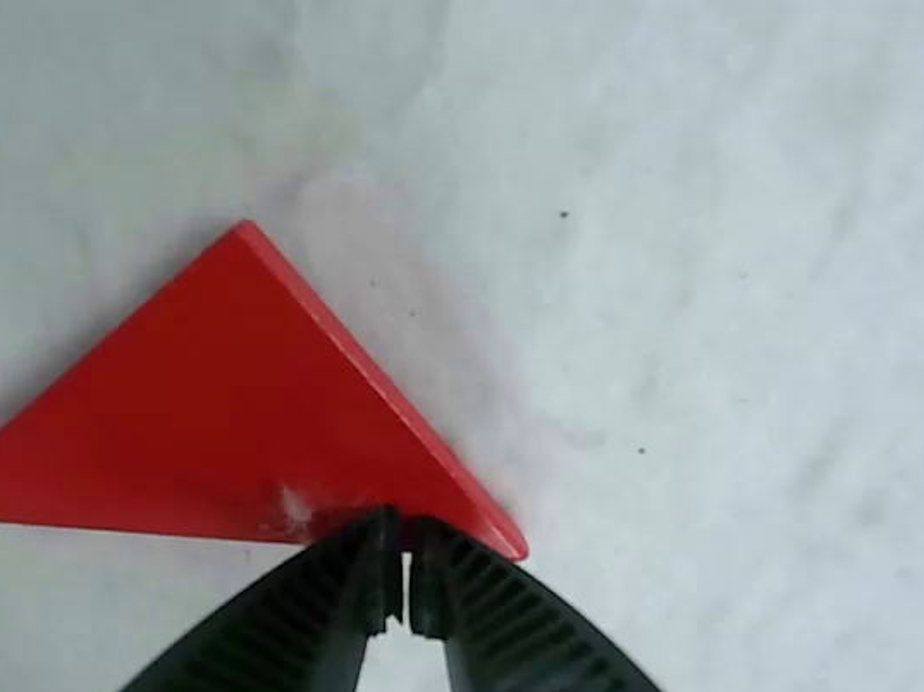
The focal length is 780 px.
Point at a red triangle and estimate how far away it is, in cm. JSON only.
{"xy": [198, 405], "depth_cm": 11.3}
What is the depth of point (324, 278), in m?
0.12
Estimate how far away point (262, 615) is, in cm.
10.0
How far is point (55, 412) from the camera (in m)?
0.11
